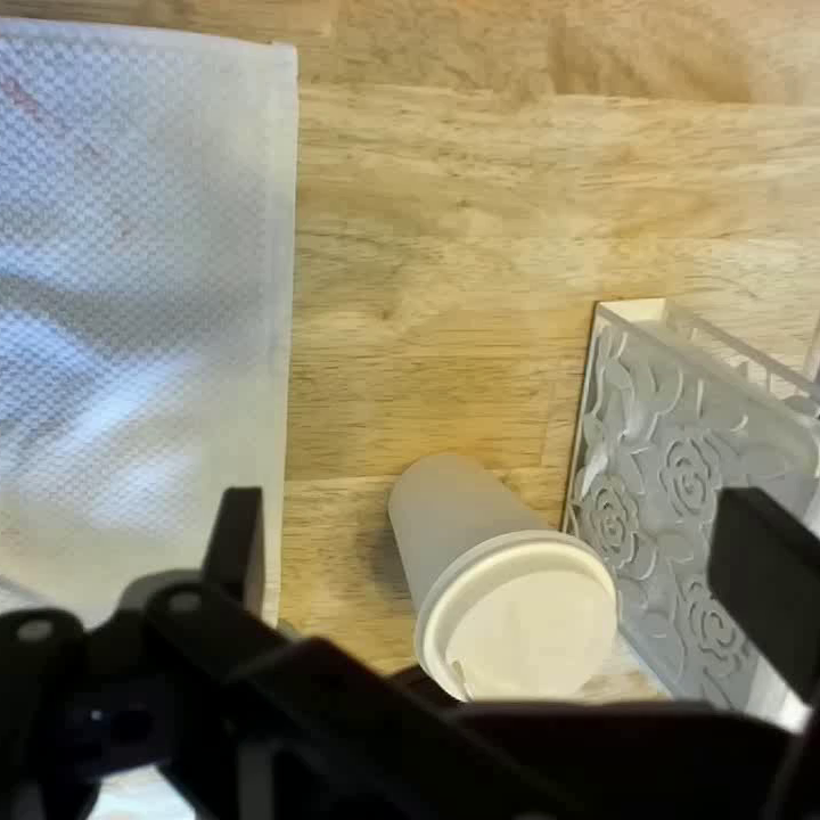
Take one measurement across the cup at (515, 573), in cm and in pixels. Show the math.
Physical size ≈ 8.4 cm
Opposite edges: (411, 592), (598, 558)
Apparent size = √((598 - 411)² + (592 - 558)²) = 190 px
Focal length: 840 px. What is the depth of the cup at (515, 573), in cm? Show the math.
Depth = focal length · physical size / apparent size = 840 · 8.4 / 190 = 37.1 cm
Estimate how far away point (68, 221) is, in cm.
34.8
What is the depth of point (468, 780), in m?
0.07
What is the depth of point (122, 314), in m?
0.37
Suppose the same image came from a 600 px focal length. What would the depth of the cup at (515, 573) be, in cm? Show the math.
Depth = focal length · physical size / apparent size = 600 · 8.4 / 190 = 26.5 cm
